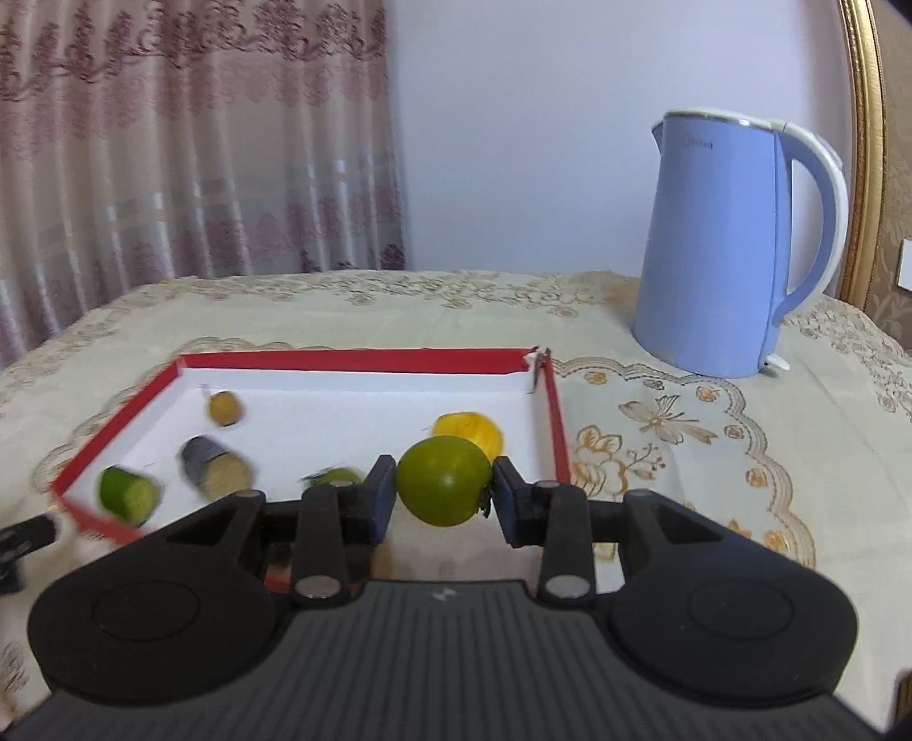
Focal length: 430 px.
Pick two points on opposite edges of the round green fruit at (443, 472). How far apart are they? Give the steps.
Real size ≈ 3.0 cm
Edges: (424, 521), (457, 437)
Size in pixels = √((457 − 424)² + (521 − 437)²) = 90 px
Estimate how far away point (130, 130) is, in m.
0.656
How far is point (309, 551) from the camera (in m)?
0.066
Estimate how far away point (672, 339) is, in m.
0.342
